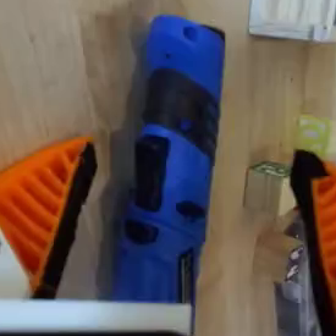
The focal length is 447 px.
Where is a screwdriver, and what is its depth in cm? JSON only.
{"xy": [170, 167], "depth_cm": 20.3}
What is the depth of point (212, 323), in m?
0.34
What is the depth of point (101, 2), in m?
0.19
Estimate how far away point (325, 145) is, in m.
0.37
